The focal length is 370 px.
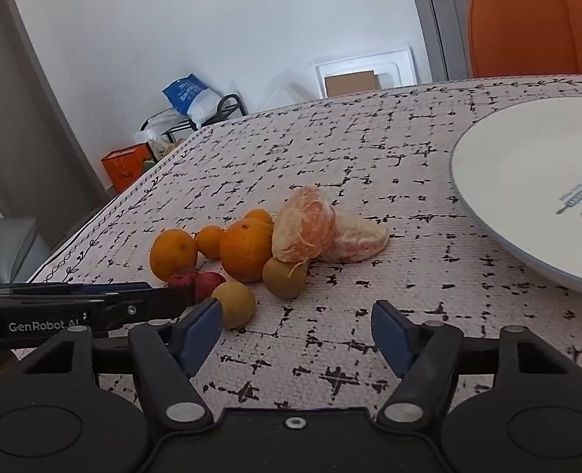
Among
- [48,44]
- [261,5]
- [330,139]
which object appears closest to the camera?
[330,139]

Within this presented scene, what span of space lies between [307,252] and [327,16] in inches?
64.55

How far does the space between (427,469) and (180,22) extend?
2.15 meters

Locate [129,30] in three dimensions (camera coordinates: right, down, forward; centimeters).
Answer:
(-98.2, -122.9, 183.5)

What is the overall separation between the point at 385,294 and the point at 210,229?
5.51 inches

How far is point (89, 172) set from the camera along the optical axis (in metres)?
2.52

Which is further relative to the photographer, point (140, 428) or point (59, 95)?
point (59, 95)

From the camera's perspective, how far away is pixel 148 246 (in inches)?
12.57

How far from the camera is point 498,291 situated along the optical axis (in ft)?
0.55

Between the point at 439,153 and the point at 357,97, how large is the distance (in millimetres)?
222

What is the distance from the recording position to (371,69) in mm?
1554

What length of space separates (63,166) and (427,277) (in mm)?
2913

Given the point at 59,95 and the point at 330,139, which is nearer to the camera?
the point at 330,139

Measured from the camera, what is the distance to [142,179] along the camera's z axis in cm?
48.6

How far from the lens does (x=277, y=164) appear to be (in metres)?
0.37

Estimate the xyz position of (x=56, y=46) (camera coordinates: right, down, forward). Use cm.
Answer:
(-172.7, -136.3, 205.5)

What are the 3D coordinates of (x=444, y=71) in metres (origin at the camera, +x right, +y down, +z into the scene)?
(0.683, -0.725, 1.429)

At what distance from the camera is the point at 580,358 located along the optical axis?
0.12 metres

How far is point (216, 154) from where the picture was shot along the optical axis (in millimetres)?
466

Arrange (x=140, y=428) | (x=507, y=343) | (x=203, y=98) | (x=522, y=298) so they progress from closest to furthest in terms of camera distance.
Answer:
(x=140, y=428), (x=507, y=343), (x=522, y=298), (x=203, y=98)

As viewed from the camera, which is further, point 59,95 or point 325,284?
point 59,95

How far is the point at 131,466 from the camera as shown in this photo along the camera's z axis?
4.2 centimetres

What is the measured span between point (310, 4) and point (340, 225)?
63.92 inches
